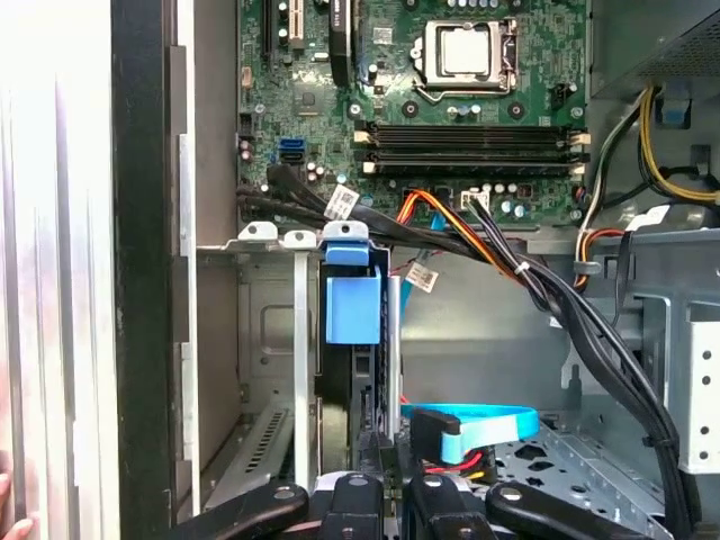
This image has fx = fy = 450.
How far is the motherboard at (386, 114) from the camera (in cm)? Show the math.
Actual size ≈ 24.1 cm
Endpoints: (239, 114), (584, 114)
Size in the image = 584 - 239 = 345 px
Distance = focal length × actual size / size in the image = 450 × 24.1 / 345 = 31.4 cm
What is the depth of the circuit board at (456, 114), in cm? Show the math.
Actual size ≈ 23.9 cm
Endpoints: (240, 114), (583, 114)
Size in the image = 583 - 240 = 343 px
Distance = focal length × actual size / size in the image = 450 × 23.9 / 343 = 31.4 cm
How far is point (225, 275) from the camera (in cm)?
29.0
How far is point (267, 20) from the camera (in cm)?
29.8
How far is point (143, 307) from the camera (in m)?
0.15
